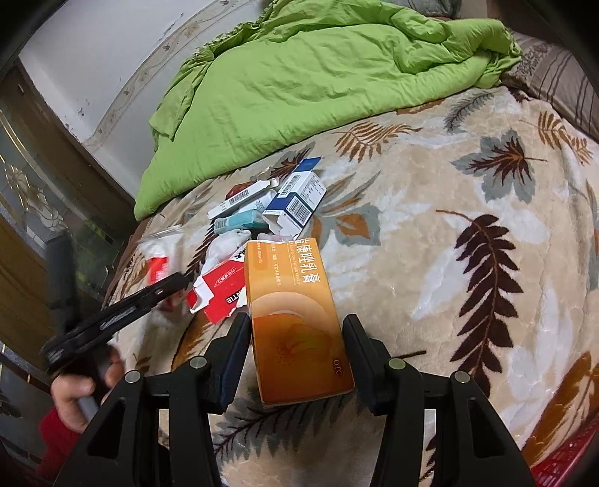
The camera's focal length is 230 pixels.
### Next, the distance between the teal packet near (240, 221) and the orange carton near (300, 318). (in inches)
7.4

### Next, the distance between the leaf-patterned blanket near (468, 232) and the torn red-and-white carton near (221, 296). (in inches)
8.8

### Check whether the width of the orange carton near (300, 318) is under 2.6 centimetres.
No.

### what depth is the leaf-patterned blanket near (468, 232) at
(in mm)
159

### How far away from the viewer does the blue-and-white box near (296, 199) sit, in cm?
26.1

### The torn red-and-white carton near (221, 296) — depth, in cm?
18.9

